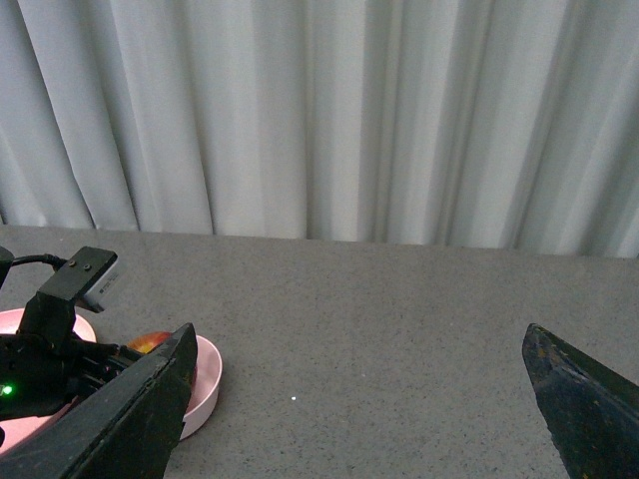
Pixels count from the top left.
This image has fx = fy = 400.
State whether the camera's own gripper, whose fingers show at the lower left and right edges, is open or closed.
It is open.
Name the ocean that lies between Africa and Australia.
The Indian Ocean
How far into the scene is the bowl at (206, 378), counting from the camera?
17.0 in.
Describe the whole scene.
A grey tabletop stands in front of a pale grey curtain, with two dark textured gripper fingers at the lower left and right edges. On the left, a black mechanical arm reaches toward a reddish-orange round object in a pale pink bowl, and another pink dish is partly visible beside it. The rest of the table is mostly empty.
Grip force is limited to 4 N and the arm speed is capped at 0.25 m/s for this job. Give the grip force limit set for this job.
4 N
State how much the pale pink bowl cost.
I can't tell the bowl's price from the photo.
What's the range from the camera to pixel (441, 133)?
24.8 in.
